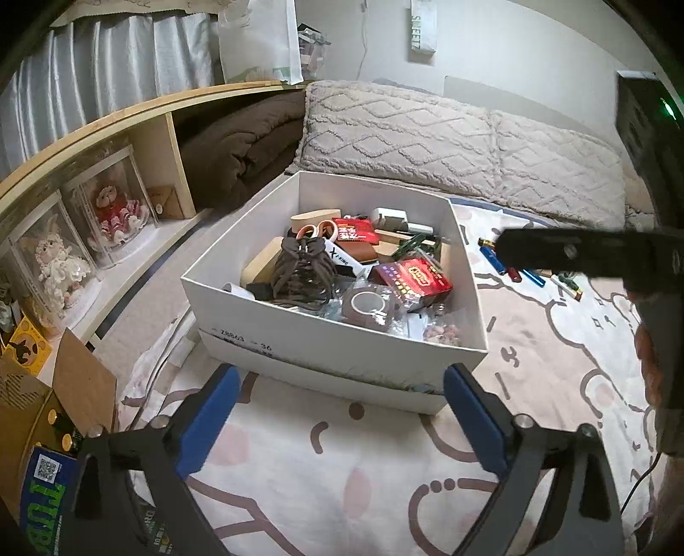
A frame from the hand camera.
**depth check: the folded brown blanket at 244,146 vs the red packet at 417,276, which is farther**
the folded brown blanket

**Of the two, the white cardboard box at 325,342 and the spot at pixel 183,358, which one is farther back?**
the spot at pixel 183,358

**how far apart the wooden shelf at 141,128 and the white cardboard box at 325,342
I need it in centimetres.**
55.0 cm

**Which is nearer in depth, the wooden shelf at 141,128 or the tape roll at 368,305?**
the tape roll

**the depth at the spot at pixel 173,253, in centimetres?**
44.3 cm

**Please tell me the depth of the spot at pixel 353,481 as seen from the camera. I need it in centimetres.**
18.7 cm

